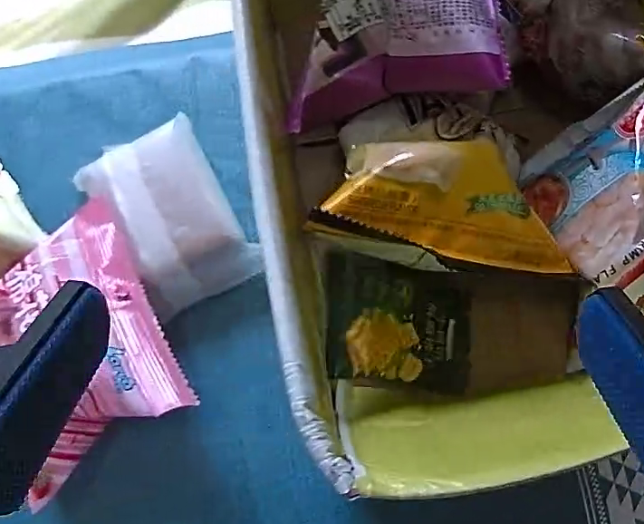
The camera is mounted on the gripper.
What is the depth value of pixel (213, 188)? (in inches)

11.5

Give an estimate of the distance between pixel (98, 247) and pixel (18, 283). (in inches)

1.9

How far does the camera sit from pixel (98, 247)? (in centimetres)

27.6

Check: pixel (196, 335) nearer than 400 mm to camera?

yes

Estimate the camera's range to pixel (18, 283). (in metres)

0.254

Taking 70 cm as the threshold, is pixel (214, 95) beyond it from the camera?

no

